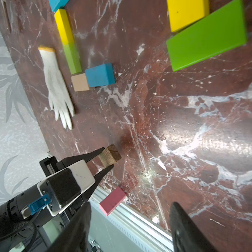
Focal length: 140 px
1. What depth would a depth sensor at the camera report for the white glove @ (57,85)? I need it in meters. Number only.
0.379
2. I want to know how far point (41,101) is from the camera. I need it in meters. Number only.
0.557
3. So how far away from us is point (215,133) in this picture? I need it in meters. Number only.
0.154
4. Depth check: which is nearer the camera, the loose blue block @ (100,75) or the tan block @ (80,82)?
loose blue block
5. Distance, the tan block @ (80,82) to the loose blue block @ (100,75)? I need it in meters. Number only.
0.068
